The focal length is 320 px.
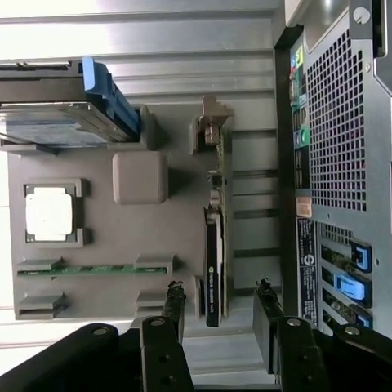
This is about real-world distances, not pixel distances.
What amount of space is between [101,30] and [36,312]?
0.910 feet

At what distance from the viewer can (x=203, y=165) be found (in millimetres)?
318

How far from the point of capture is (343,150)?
8.18 inches

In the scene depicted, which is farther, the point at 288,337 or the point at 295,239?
the point at 295,239

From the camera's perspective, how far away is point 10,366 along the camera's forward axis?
32.9cm

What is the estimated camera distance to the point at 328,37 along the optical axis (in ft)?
0.727

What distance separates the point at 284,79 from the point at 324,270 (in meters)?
0.185

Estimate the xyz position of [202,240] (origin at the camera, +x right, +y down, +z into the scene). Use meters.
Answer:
(0.006, 0.044, 0.320)

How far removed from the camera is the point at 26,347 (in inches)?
12.92

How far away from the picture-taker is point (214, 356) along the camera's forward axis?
32.6 centimetres

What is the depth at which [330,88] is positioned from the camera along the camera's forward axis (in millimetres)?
225

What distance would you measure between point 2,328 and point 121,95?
273 mm

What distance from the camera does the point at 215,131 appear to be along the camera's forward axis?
0.236m

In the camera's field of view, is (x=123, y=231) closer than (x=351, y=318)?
No

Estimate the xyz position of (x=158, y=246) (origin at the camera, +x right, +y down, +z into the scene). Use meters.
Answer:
(-0.037, 0.050, 0.320)

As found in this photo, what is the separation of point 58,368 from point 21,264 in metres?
0.257

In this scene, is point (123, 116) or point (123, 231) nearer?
point (123, 116)
